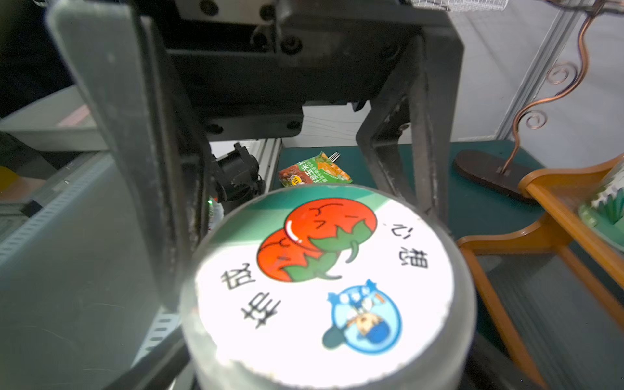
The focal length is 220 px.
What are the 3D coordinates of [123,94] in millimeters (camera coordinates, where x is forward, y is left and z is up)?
(55, 50, 23)

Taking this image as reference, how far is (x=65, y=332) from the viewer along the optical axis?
32.2 cm

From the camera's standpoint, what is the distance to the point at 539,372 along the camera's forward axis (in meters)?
0.262

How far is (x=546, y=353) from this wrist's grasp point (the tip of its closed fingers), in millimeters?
402

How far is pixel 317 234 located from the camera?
0.072 m

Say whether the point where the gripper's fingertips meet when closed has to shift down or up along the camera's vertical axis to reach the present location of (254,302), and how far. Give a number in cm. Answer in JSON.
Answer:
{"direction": "up", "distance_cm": 2.4}

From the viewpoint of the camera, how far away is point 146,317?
0.336 meters

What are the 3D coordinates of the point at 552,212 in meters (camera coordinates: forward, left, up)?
(0.267, -0.285, -0.027)

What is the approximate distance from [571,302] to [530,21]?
1.872ft

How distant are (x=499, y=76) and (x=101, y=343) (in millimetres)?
970

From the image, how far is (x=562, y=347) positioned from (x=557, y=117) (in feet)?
1.933

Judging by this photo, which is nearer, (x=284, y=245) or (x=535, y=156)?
(x=284, y=245)

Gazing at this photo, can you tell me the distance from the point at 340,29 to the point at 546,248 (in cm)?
53.9

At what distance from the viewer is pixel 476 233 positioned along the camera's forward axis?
0.452 meters

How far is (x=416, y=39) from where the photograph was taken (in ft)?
0.280

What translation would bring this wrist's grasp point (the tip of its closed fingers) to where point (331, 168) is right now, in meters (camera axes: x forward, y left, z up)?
(0.497, -0.031, 0.105)

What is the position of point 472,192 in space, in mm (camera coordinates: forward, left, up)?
(542, -377, -7)

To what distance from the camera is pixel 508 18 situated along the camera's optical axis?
509mm

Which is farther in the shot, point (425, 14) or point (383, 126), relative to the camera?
point (383, 126)

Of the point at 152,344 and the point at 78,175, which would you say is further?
the point at 78,175

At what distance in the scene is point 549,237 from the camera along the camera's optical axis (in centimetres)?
38.0

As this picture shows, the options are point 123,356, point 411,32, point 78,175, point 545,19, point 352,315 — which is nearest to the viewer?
point 352,315

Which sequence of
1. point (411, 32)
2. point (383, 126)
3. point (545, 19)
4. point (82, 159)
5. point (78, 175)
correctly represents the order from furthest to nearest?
1. point (82, 159)
2. point (78, 175)
3. point (545, 19)
4. point (383, 126)
5. point (411, 32)

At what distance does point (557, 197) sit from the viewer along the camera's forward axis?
28.6cm

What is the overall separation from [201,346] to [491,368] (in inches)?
2.97

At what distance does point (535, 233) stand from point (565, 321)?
0.410 ft

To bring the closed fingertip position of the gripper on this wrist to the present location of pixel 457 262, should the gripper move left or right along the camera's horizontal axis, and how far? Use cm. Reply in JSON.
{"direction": "right", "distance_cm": 4.1}
